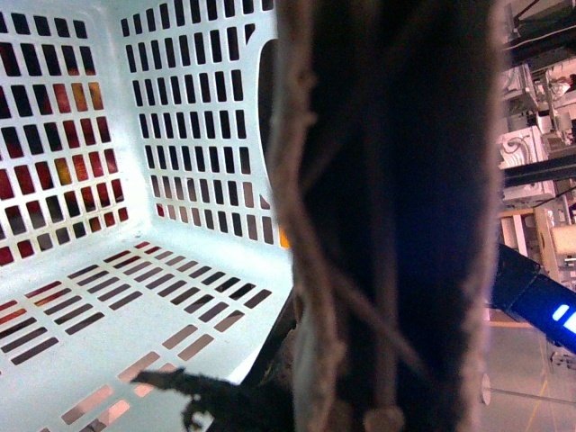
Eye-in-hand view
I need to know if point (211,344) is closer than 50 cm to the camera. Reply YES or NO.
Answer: YES.
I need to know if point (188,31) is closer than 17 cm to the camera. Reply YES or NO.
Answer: NO.
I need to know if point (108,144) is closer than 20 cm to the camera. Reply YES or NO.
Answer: NO.
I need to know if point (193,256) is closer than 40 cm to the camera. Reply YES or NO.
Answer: YES.
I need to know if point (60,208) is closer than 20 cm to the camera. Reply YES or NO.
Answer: NO.
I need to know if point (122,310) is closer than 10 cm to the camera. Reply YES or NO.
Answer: NO.
